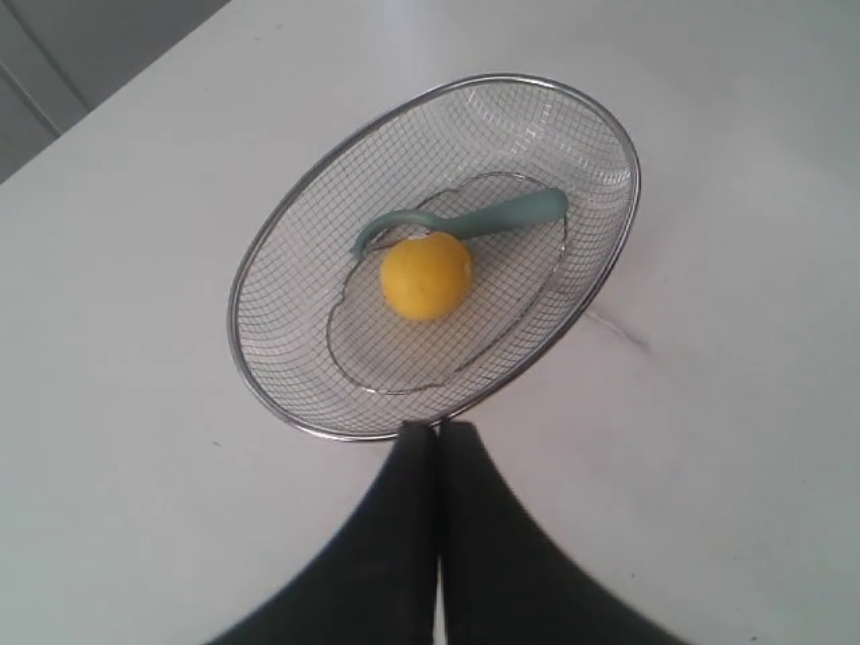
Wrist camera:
<question>What's the camera depth reading for the lemon? I need it in inches.</question>
<answer>16.6</answer>
<question>What does the lemon measure across? I need it in inches.</question>
<answer>2.4</answer>
